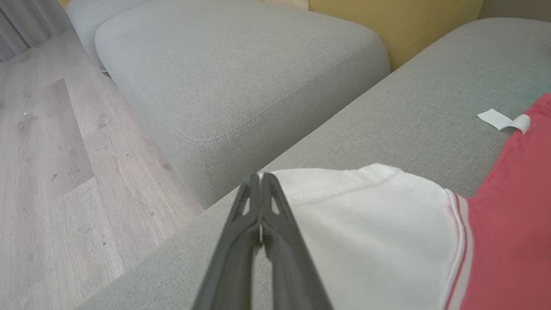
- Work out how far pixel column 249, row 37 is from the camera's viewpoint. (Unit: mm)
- 641 millimetres
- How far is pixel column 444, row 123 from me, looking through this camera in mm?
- 332 millimetres
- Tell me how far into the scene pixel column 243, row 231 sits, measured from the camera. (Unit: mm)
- 76 millimetres
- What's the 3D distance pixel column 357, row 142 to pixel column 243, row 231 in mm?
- 295 millimetres
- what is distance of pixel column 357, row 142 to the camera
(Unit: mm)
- 345 millimetres
